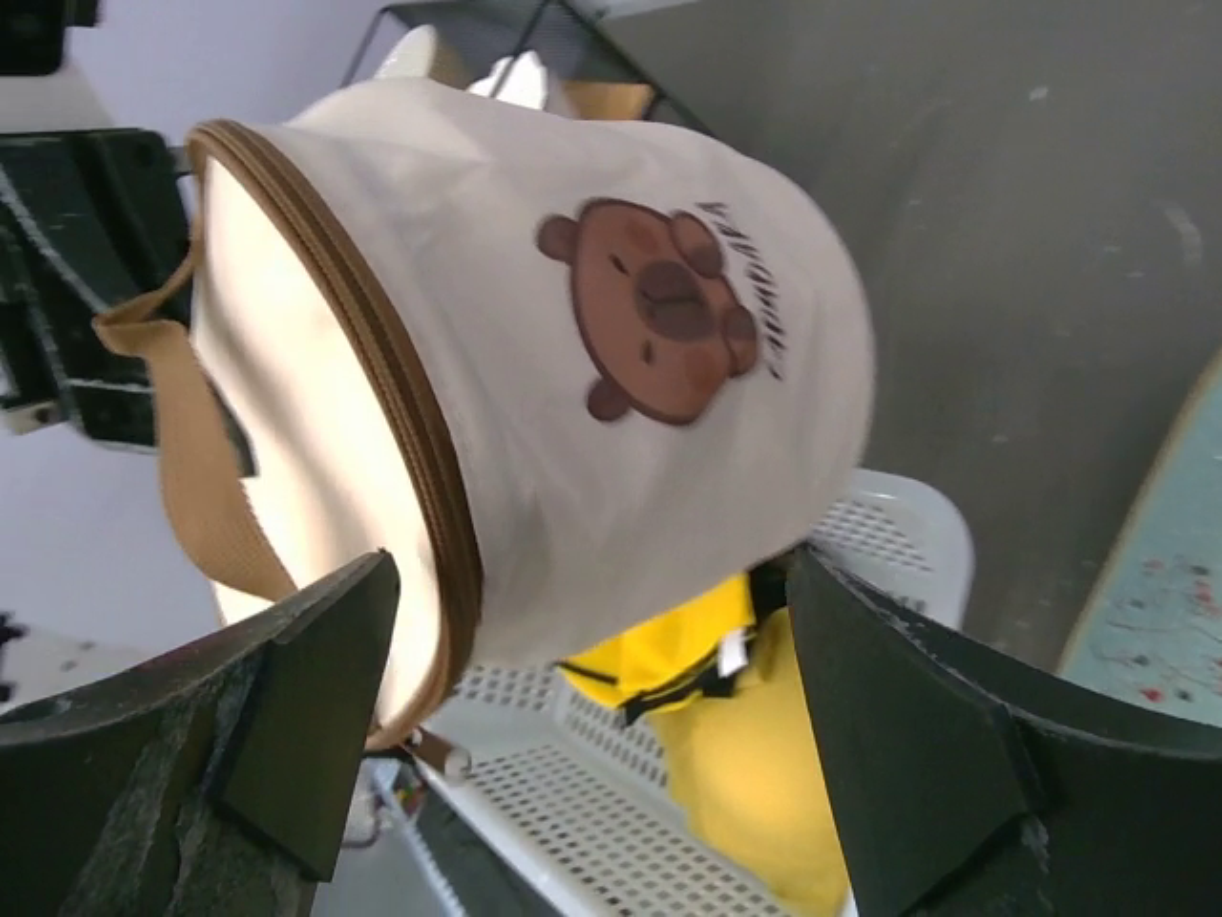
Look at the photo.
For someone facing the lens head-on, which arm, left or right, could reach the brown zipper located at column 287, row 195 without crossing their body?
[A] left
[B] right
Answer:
[B]
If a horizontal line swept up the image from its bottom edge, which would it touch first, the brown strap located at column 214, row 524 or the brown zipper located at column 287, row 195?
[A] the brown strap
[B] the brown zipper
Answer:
[A]
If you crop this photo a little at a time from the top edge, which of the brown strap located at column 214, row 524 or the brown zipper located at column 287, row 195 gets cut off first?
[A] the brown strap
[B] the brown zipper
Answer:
[B]
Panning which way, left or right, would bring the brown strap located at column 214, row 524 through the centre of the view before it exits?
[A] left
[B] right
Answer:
[A]
